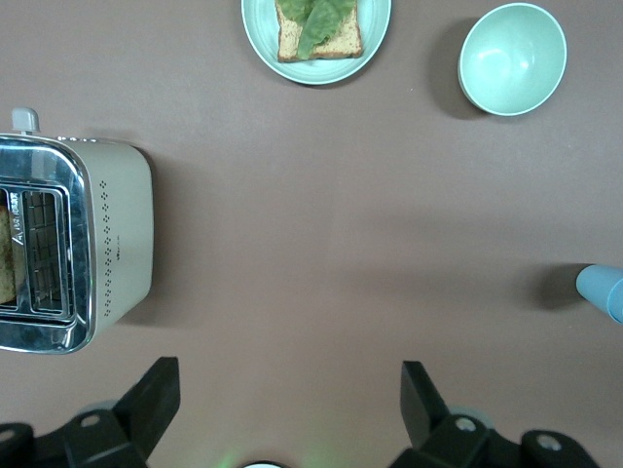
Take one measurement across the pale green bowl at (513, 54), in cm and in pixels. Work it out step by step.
True size ≈ 13.3 cm
Edges: (459, 59), (566, 59)
Size in the image = 566 − 459 = 107 px
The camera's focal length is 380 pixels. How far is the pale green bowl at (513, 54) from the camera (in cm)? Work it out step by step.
Distance = focal length × true size ÷ size in the image = 380 × 13.3 ÷ 107 = 47.2 cm
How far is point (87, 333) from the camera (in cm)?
44.5
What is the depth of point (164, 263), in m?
0.603
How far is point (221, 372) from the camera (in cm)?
64.2
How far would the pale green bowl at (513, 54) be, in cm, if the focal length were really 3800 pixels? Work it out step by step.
Distance = focal length × true size ÷ size in the image = 3800 × 13.3 ÷ 107 = 472.3 cm
